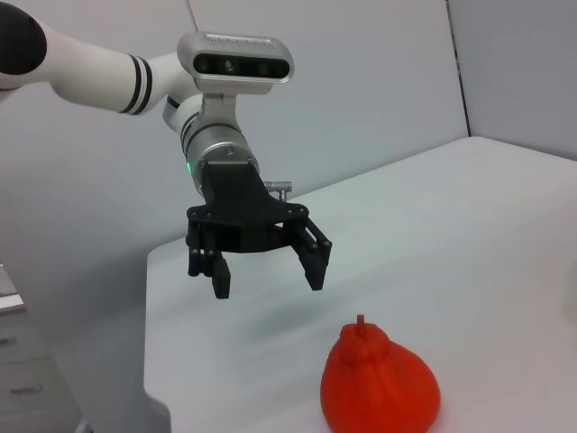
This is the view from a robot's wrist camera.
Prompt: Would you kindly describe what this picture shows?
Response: A white robot arm with a black gripper and a silver camera is held above a white table, with a rounded red object near the bottom of the view and grey panels behind.

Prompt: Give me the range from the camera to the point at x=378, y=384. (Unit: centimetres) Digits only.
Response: 37.9

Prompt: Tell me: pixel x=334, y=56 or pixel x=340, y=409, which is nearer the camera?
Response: pixel x=340, y=409

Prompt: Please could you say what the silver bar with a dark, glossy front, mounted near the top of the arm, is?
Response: It appears to be a depth camera.

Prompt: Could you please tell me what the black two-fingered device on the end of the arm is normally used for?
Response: It is normally used for grasping and holding objects.

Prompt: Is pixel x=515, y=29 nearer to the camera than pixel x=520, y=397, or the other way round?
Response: pixel x=520, y=397

